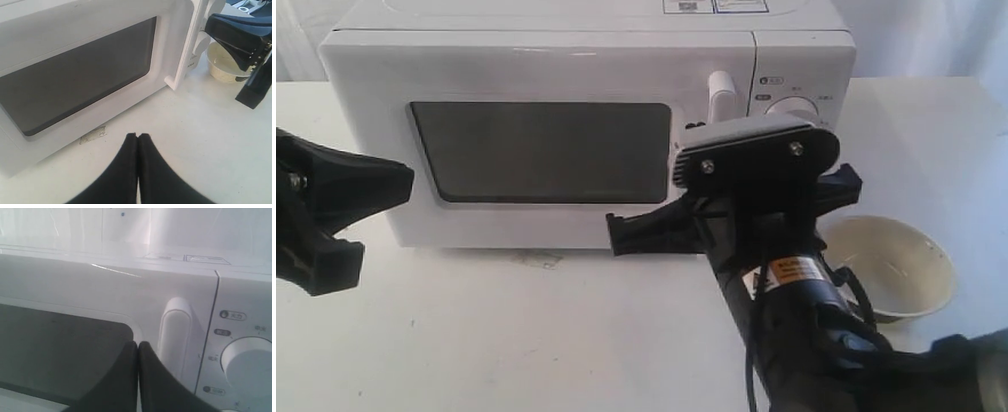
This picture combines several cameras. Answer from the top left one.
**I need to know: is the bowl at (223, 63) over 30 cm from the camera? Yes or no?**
yes

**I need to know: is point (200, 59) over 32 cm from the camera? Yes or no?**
yes

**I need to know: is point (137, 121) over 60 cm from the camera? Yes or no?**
no

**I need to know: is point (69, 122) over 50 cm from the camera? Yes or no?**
no

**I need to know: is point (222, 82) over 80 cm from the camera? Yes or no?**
no

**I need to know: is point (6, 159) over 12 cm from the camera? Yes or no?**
yes

